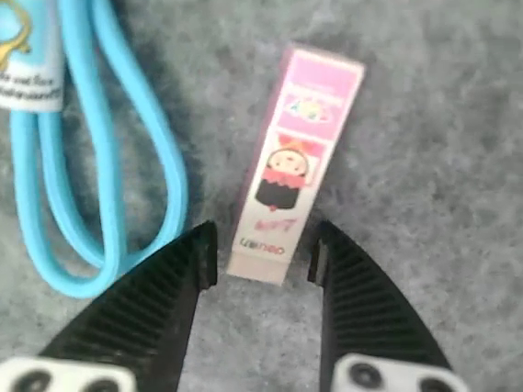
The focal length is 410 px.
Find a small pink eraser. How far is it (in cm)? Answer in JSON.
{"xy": [315, 93], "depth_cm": 12.0}
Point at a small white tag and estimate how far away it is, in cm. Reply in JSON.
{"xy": [3, 36], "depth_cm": 11.6}
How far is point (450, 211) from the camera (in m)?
0.146
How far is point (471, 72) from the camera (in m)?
0.127
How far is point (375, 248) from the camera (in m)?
0.153
